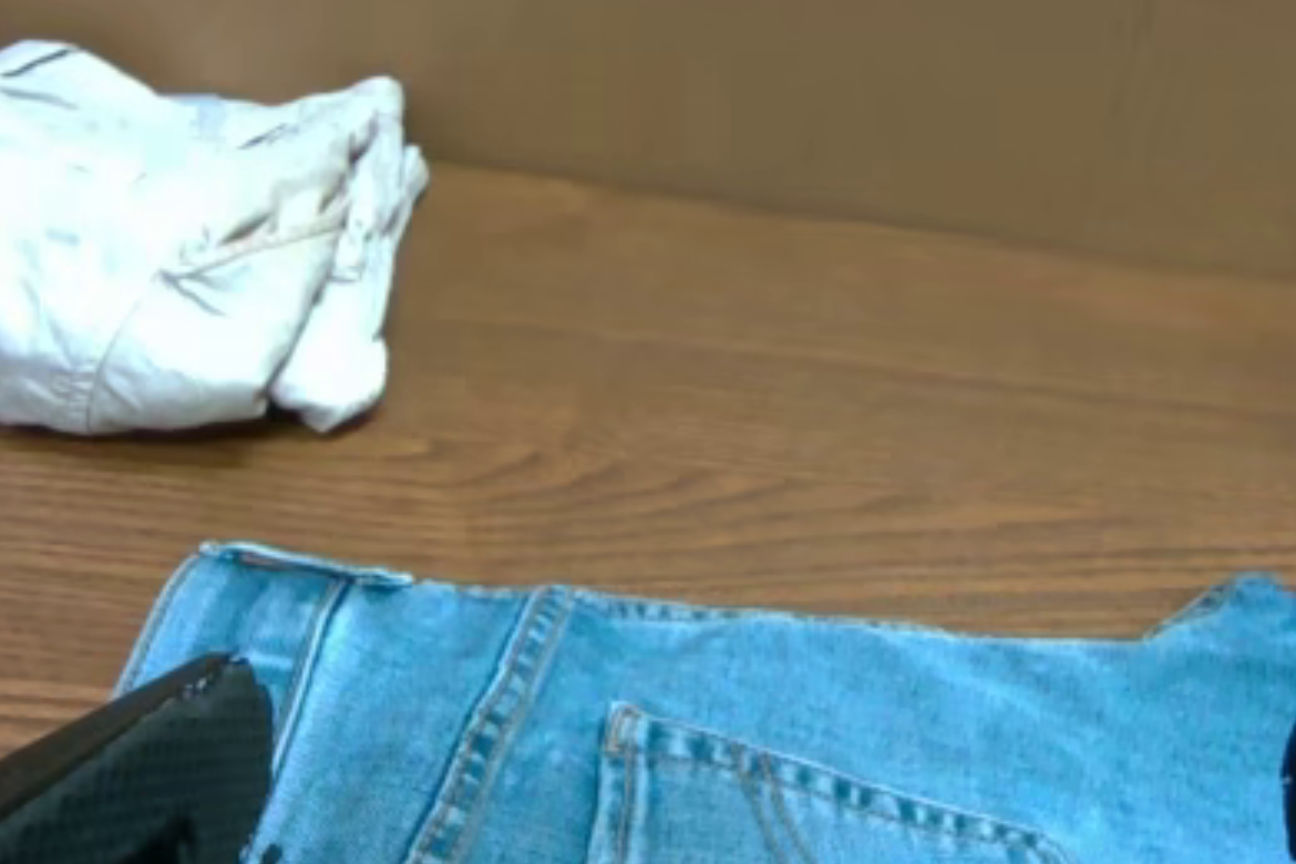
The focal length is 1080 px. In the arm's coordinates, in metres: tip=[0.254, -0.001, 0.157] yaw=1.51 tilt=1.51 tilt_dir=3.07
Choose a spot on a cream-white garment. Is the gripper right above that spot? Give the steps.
Cream-white garment: pixel (48, 247)
Where the gripper would land: below the picture
Offset right in the picture ≈ -0.233 m
Offset up in the picture ≈ 0.263 m
Picture right, in the arm's axes = (cos(yaw), sin(yaw)) = (cos(1.51), sin(1.51)) = (0.061, 0.998)
Picture up, in the arm's axes = (-sin(yaw), cos(yaw)) = (-0.998, 0.061)
Move = offset right × picture right + offset up × picture up = -0.233 × (0.061, 0.998) + 0.263 × (-0.998, 0.061) = (-0.277, -0.216) m
Goal = tip + move = (0.254, -0.001) + (-0.277, -0.216) = (-0.023, -0.217) m
Length of the move = √((-0.277)² + (-0.216)²) = 0.351 m
Lined up (within 0.02 m)? 0.351 ≥ 0.02, so no
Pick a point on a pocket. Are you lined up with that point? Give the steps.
Pocket: pixel (752, 842)
Where the gripper would land: below the picture
Offset right in the picture ≈ 0.021 m
Offset up in the picture ≈ 0.107 m
Picture right, in the arm's axes = (cos(yaw), sin(yaw)) = (cos(1.51), sin(1.51)) = (0.061, 0.998)
Picture up, in the arm's axes = (-sin(yaw), cos(yaw)) = (-0.998, 0.061)
Move = offset right × picture right + offset up × picture up = 0.021 × (0.061, 0.998) + 0.107 × (-0.998, 0.061) = (-0.106, 0.027) m
Goal = tip + move = (0.254, -0.001) + (-0.106, 0.027) = (0.148, 0.026) m
Length of the move = √((-0.106)² + 0.027²) = 0.109 m
Lined up (within 0.02 m)? 0.109 ≥ 0.02, so no
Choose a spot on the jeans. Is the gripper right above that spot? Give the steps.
Jeans: pixel (573, 759)
Where the gripper would land: below the picture
Offset right in the picture ≈ -0.028 m
Offset up in the picture ≈ 0.126 m
Picture right, in the arm's axes = (cos(yaw), sin(yaw)) = (cos(1.51), sin(1.51)) = (0.061, 0.998)
Picture up, in the arm's axes = (-sin(yaw), cos(yaw)) = (-0.998, 0.061)
Move = offset right × picture right + offset up × picture up = -0.028 × (0.061, 0.998) + 0.126 × (-0.998, 0.061) = (-0.127, -0.020) m
Goal = tip + move = (0.254, -0.001) + (-0.127, -0.020) = (0.127, -0.021) m
Length of the move = √((-0.127)² + (-0.020)²) = 0.129 m
Lined up (within 0.02 m)? 0.129 ≥ 0.02, so no
